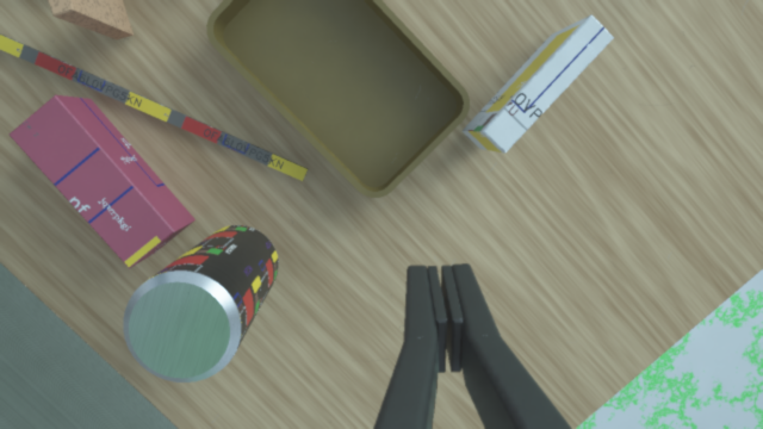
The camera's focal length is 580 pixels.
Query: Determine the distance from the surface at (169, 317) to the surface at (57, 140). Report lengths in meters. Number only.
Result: 0.146
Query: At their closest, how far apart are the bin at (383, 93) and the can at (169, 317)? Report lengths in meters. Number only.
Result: 0.067
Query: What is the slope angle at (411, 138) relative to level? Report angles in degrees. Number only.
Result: 0
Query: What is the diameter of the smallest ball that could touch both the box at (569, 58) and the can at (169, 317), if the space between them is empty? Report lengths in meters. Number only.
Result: 0.146
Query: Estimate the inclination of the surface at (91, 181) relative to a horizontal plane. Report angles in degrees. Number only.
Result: 0
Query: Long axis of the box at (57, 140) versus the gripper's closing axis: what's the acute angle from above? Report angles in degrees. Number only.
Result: 53
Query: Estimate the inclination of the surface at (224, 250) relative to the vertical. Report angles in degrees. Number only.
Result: 0
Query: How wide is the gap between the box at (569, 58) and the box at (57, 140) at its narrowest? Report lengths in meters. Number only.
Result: 0.186
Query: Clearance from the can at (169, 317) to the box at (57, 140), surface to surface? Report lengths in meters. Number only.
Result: 0.014
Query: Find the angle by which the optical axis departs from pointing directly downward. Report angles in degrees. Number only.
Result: 9
